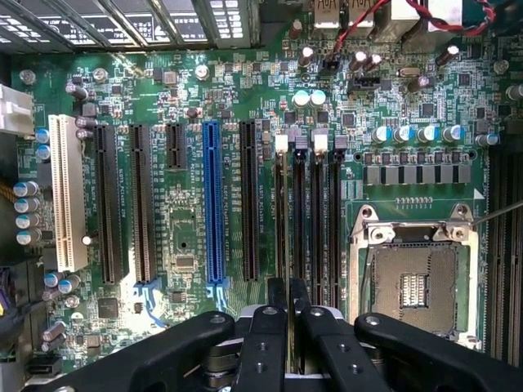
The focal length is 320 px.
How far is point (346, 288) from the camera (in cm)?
19.0
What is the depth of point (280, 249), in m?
0.188
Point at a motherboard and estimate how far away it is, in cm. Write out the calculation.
Location: (198, 175)
Endpoints: (19, 202), (488, 177)
Size in pixels = √((488 − 19)² + (202 − 177)²) = 470 px
Physical size ≈ 27.1 cm
Distance = focal length × physical size ÷ size in pixels = 320 × 27.1 ÷ 470 = 18.5 cm
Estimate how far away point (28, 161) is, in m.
0.186
